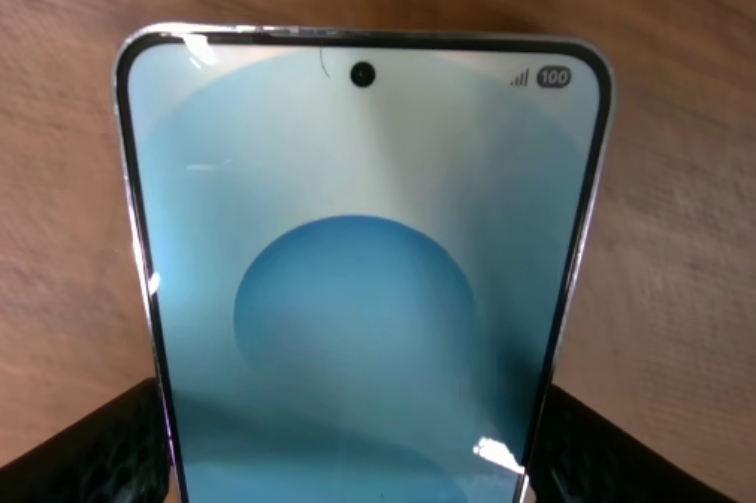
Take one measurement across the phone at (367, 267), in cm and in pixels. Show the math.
Physical span ~ 6.8 cm
Endpoints: (138, 262), (575, 272)
Apparent span = sqrt((575 - 138)**2 + (272 - 262)**2) = 437 px
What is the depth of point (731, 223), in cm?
9.4
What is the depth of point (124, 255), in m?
0.09
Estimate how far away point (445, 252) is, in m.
0.07
